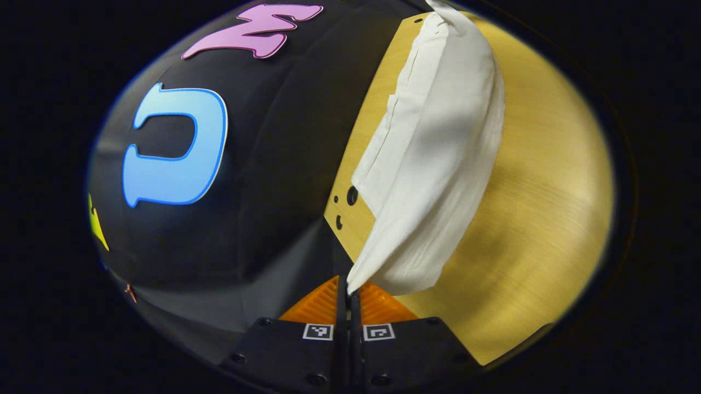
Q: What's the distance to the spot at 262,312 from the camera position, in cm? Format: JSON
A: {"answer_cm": 48.3}
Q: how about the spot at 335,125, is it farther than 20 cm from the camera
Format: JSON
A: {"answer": true}
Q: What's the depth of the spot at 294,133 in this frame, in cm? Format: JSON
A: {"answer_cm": 45.2}
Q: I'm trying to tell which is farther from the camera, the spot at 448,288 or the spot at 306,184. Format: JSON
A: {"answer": "spot at 306,184"}
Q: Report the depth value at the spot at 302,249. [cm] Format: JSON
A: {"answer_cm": 64.2}
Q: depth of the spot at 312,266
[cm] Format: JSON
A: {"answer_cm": 64.1}
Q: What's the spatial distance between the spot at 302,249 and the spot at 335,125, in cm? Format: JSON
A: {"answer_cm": 53.2}
